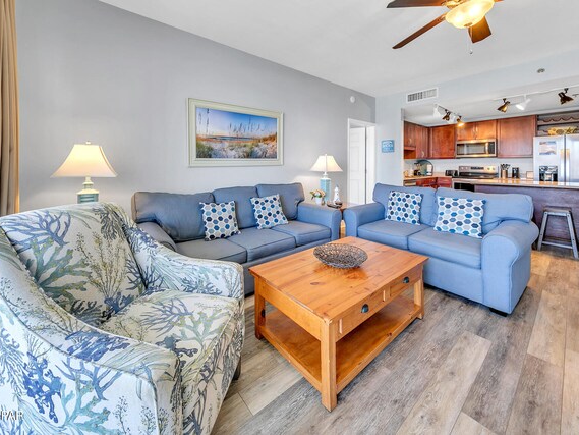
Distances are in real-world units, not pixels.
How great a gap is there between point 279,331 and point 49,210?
143 cm

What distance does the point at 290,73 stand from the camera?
3807 millimetres

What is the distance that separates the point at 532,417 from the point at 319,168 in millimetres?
3177

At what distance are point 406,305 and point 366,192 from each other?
3717 mm

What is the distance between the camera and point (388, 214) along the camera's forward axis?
342cm

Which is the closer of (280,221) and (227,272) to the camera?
(227,272)

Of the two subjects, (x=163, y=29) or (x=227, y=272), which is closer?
(x=227, y=272)

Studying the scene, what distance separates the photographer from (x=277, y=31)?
110 inches

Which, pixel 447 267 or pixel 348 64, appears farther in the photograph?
pixel 348 64

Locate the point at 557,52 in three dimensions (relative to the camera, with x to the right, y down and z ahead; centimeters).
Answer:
(326, -201, 345)

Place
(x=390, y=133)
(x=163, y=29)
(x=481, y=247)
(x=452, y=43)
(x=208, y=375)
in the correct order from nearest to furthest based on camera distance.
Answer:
1. (x=208, y=375)
2. (x=481, y=247)
3. (x=163, y=29)
4. (x=452, y=43)
5. (x=390, y=133)

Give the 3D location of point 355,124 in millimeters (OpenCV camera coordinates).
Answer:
(1244, -1756, 5191)

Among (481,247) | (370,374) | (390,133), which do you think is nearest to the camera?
(370,374)

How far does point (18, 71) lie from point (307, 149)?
3218 mm

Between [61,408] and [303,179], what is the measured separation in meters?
3.71

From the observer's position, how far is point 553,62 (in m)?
3.54

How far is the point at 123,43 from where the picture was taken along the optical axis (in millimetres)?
2420

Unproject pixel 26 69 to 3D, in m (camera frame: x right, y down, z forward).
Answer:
(-2.02, -1.13, 1.99)

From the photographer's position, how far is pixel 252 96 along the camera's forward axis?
3404 mm

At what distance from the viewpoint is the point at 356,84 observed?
178 inches

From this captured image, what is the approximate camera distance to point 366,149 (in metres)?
5.52

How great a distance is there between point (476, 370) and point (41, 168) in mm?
3356

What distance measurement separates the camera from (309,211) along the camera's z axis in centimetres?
336
